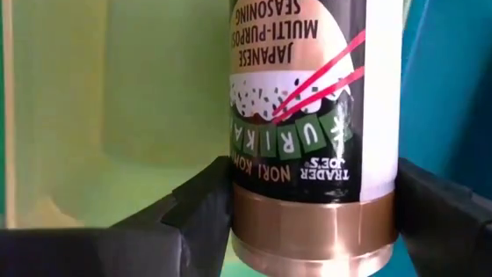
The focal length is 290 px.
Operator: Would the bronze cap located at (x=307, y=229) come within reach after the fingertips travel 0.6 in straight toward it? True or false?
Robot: false
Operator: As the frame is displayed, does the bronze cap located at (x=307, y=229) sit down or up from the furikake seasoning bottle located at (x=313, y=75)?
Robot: down
